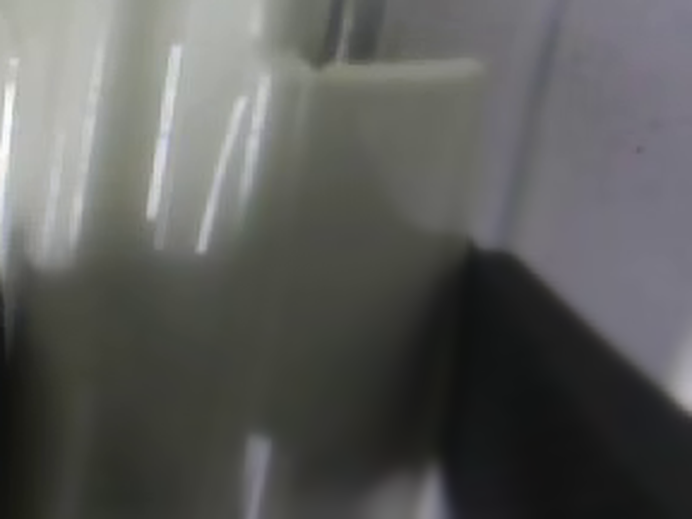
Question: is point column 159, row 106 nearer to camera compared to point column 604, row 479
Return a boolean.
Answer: false

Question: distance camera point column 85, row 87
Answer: 0.108 m

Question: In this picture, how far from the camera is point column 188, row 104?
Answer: 0.102 m

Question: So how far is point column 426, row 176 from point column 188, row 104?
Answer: 0.022 m

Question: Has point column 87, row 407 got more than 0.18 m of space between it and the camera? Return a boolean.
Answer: false

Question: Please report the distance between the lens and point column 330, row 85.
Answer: 0.095 m

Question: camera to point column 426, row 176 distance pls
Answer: 0.103 m

